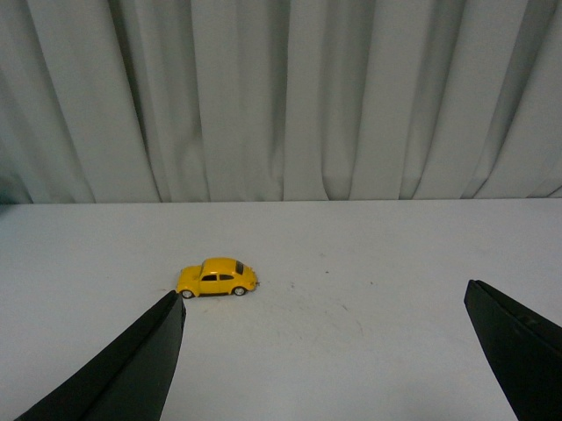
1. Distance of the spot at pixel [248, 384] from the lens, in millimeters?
About 358 mm.
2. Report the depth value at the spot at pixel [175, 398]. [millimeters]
About 345 mm.
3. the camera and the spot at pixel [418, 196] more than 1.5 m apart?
No.
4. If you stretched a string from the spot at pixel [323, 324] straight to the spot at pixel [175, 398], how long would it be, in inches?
About 7.2 in.
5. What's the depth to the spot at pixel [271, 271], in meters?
About 0.515 m.
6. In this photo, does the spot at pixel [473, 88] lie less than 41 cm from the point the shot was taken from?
No.
